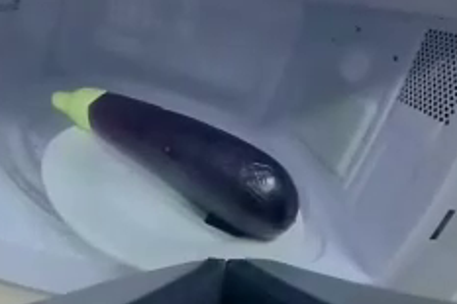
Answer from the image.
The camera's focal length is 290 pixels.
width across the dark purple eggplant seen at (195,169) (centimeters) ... 4
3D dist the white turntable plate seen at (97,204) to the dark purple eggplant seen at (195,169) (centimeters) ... 5
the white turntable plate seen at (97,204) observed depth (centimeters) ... 14
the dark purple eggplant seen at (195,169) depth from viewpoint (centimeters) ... 14
